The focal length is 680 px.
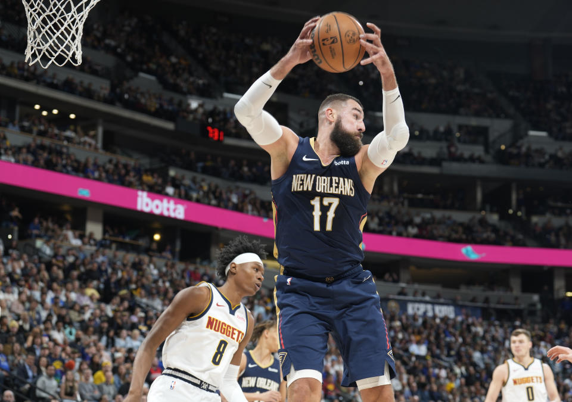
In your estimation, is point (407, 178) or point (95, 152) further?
point (407, 178)

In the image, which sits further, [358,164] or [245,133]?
[245,133]

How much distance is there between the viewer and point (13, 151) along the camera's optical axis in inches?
890

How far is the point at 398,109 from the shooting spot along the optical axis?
4.55m

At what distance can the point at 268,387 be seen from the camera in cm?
784

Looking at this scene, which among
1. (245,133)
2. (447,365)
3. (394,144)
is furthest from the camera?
(245,133)

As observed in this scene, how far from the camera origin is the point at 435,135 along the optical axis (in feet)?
120

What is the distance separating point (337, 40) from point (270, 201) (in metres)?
28.1

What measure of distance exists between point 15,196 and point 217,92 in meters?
12.3

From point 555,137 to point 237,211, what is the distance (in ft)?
64.7

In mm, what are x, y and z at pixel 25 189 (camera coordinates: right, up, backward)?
(-9016, 392, -23438)

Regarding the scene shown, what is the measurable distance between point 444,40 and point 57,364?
35.5 meters

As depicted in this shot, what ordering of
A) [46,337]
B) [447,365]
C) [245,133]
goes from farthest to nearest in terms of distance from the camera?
[245,133], [447,365], [46,337]

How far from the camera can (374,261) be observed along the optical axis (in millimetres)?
35594

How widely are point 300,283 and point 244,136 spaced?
1113 inches

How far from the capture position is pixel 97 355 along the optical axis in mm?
14047

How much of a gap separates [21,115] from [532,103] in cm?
2837

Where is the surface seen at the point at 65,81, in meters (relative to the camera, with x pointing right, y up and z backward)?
(-8.57, 4.62, -26.30)

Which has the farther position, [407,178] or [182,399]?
[407,178]

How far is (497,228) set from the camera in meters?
35.3

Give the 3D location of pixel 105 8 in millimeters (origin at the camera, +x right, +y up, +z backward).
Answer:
(-8994, 9603, -33812)

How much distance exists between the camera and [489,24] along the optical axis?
4138 cm

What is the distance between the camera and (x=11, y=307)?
15.0 metres
